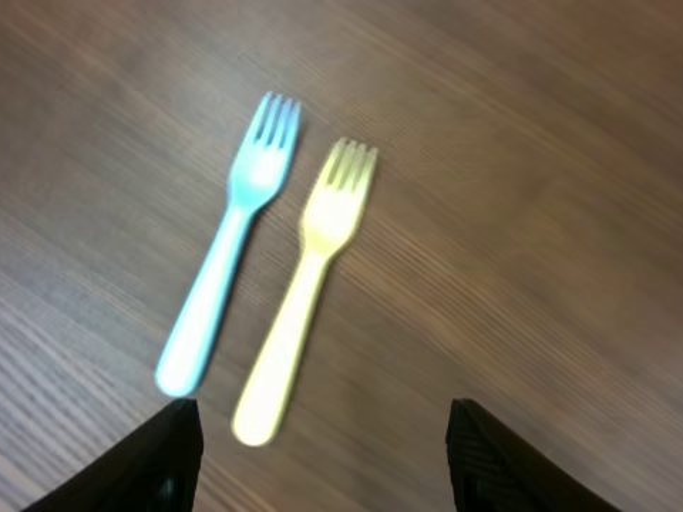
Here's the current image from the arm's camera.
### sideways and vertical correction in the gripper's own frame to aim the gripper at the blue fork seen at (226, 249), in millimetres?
Left: 52 mm, down: 28 mm.

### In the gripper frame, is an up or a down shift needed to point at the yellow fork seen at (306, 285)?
Down.

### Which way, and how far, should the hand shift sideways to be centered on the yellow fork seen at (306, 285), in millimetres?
Left: 11 mm.

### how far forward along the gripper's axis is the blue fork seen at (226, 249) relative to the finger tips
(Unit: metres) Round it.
0.14 m.

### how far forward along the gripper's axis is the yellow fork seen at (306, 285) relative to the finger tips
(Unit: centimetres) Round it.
13 cm.

